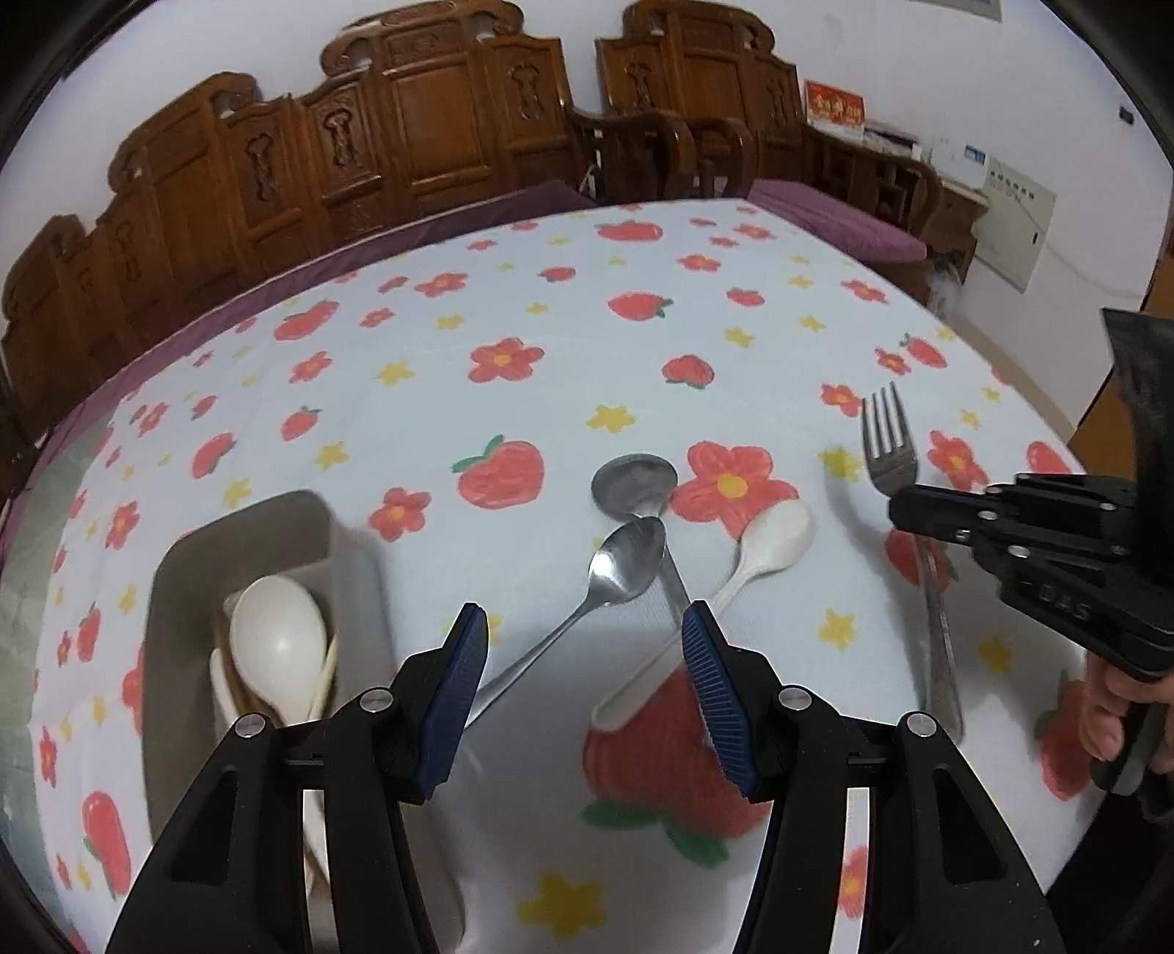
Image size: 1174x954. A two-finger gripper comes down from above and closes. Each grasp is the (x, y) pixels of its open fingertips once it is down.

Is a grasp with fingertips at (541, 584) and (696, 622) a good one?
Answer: No

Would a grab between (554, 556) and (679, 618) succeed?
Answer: No

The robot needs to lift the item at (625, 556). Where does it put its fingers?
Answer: [[586, 536], [679, 583]]

